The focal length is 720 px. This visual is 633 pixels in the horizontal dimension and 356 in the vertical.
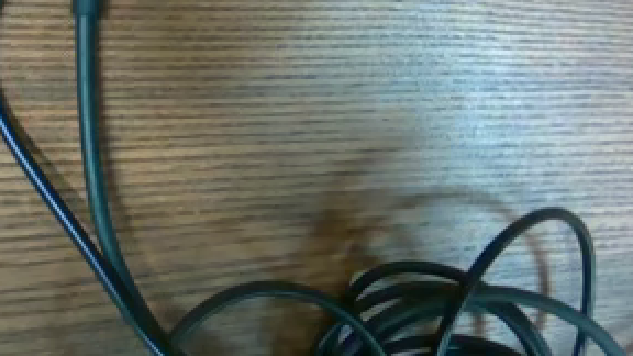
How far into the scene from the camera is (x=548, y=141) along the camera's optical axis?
0.231 metres

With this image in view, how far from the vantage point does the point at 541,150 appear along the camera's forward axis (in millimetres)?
231

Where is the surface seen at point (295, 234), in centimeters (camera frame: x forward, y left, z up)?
(19.0, 0.6, -1.5)

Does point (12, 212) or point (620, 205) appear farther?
point (620, 205)

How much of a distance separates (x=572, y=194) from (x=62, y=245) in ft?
0.525

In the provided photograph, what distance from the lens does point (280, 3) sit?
175mm

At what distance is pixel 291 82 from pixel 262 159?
20 millimetres

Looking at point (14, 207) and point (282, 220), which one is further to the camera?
point (282, 220)

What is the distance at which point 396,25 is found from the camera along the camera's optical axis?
0.194 meters

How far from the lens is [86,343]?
0.164 meters

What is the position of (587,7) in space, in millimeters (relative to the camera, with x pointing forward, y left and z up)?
(229, -77, 50)

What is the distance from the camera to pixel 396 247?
208 mm

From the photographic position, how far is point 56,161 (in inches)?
5.99

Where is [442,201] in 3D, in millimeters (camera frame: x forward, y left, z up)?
(214, -35, -7)

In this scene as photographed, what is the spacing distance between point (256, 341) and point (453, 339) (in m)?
0.058

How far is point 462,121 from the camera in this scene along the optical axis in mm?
212

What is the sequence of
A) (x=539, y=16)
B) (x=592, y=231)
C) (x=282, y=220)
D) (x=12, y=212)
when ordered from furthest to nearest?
(x=592, y=231)
(x=539, y=16)
(x=282, y=220)
(x=12, y=212)

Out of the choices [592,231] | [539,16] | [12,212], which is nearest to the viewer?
[12,212]

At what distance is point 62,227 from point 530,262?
14.8cm

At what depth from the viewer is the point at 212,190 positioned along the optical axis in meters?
0.174

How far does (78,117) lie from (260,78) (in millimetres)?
46

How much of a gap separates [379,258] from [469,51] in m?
0.062

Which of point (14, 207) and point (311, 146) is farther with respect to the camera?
point (311, 146)
